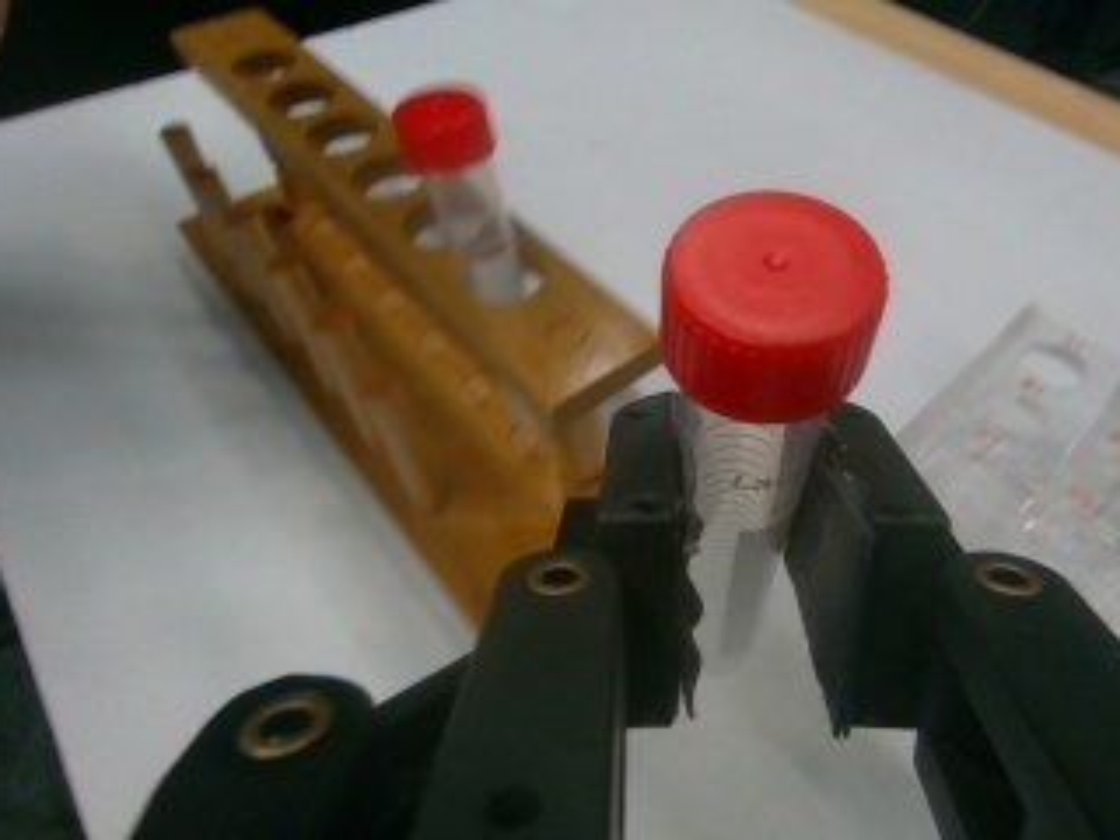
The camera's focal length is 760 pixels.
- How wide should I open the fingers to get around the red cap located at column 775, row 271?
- Something like 1.6 centimeters.
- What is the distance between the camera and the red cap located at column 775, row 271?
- 5.6 centimeters or so.
